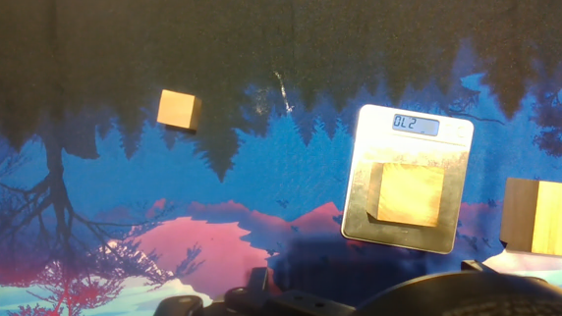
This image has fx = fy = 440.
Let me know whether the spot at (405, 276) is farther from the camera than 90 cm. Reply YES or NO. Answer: NO
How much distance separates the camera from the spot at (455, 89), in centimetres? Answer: 42.3 cm
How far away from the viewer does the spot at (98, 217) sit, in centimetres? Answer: 42.8 cm
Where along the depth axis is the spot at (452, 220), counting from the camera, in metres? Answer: 0.413 m
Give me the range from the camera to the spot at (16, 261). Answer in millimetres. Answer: 429 mm
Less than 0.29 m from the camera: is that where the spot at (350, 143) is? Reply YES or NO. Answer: NO
